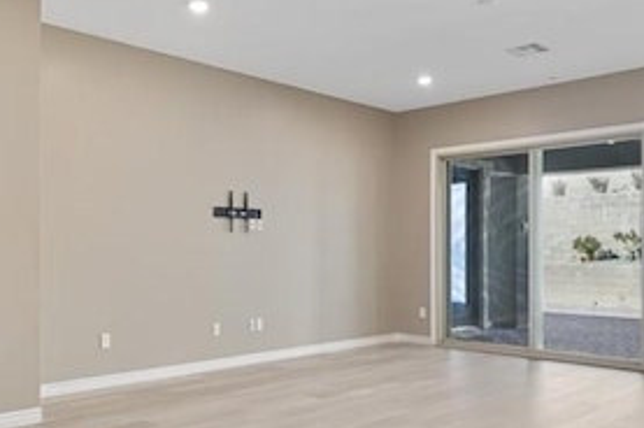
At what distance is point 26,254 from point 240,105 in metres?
3.27

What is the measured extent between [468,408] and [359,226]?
376 cm

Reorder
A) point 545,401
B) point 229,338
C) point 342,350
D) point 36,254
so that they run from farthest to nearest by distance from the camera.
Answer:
point 342,350 > point 229,338 > point 545,401 > point 36,254

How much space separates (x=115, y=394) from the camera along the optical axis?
521 centimetres

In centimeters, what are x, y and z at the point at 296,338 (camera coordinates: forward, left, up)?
(742, 31, -145)

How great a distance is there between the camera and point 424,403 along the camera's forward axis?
5094 mm

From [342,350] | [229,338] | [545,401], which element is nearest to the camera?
[545,401]

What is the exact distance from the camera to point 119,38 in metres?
5.84

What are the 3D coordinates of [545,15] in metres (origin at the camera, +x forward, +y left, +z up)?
(5.47, -1.71, 1.52)

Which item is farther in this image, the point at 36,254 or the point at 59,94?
the point at 59,94

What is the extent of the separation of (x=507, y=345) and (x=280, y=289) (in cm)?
283

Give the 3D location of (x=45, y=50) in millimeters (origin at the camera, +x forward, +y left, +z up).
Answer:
(5357, 2299, 1338)

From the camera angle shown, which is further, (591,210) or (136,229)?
(591,210)

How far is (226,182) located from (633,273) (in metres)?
4.27

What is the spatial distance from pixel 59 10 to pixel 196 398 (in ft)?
10.7

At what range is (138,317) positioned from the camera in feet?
19.0

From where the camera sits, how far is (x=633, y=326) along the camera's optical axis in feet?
23.3

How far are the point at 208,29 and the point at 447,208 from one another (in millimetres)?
4232

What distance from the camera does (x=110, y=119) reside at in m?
5.77

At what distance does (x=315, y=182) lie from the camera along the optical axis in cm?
784

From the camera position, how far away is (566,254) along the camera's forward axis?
7.50m

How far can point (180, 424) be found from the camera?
4301 mm
